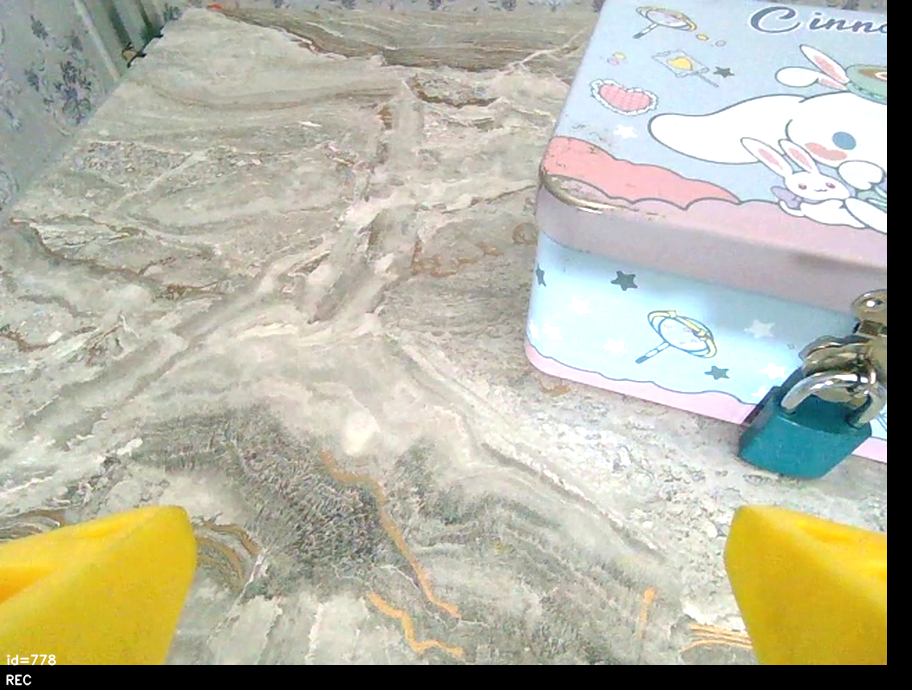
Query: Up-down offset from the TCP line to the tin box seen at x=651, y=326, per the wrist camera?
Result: up by 1 centimeter
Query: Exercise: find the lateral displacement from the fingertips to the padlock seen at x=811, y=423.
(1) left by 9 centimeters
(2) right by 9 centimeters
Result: (2)
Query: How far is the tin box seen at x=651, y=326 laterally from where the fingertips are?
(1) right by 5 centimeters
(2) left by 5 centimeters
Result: (1)
